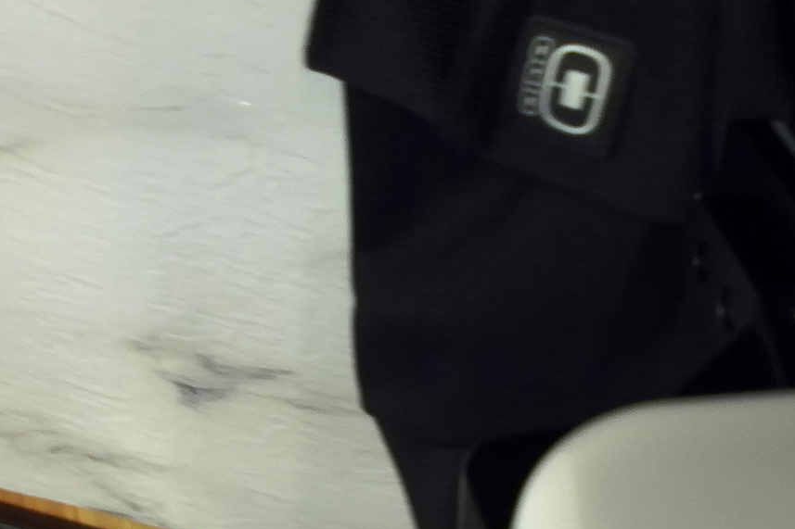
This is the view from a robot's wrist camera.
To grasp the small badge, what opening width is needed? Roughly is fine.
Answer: 0.02 metres
